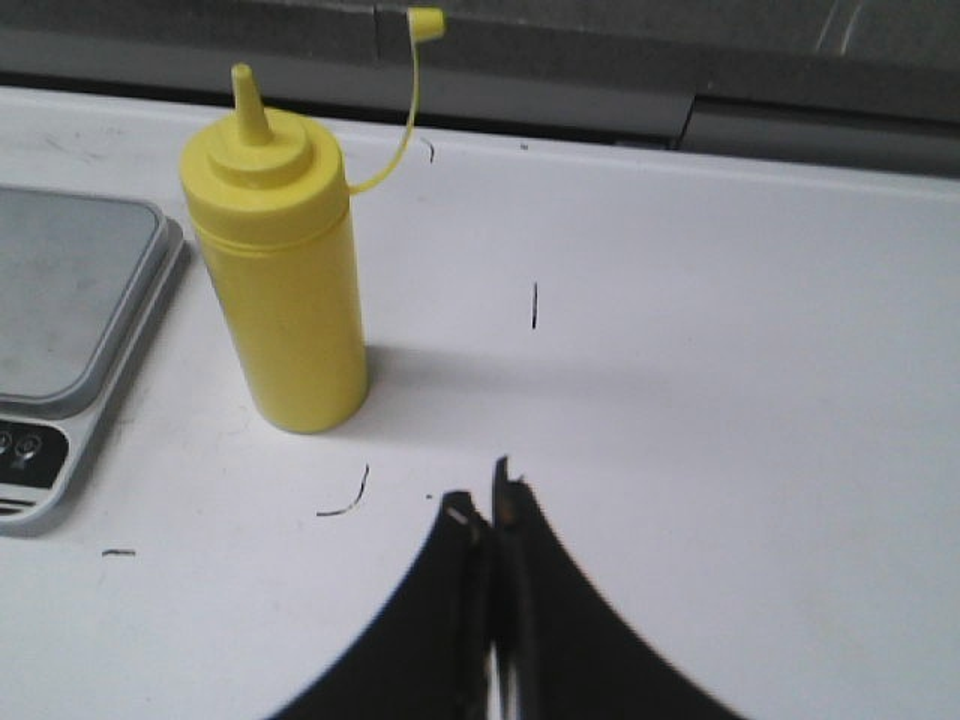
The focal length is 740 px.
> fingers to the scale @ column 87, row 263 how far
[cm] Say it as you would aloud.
thirty-seven centimetres
